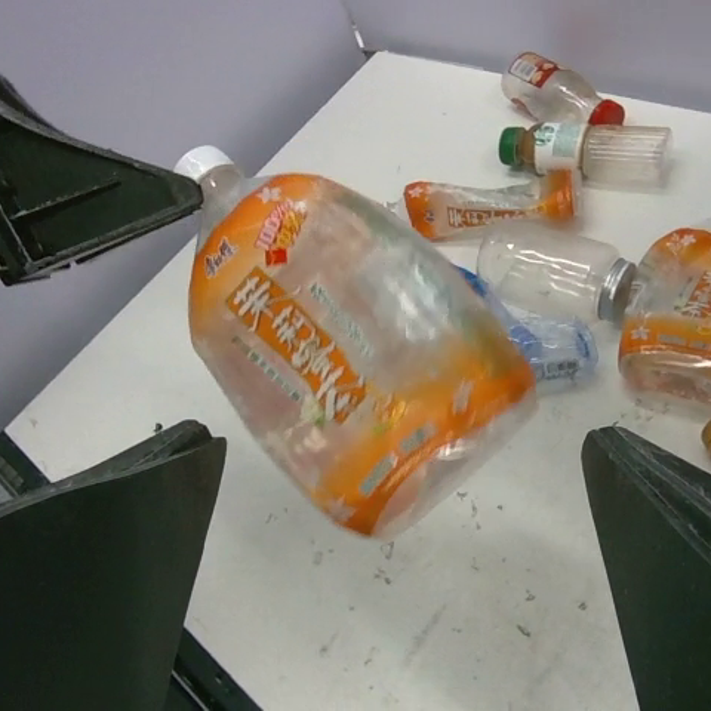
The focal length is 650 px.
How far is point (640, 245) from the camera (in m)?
0.600
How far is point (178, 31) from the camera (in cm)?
74.0
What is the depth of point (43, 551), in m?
0.077
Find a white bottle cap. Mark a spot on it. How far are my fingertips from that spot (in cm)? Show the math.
Where the fingertips would meet: pixel (399, 433), depth: about 14.9 cm
White bottle cap: pixel (206, 156), depth: about 31.3 cm
Forward = object depth - fingertip depth = 31.3 - 14.9 = 16.4 cm
Right of the fingertips: about -9.8 cm
Down from the fingertips: about -11.5 cm
Distance = sqrt(forward^2 + right^2 + down^2) = sqrt(16.4^2 + (-9.8)^2 + (-11.5)^2) = 22.3 cm
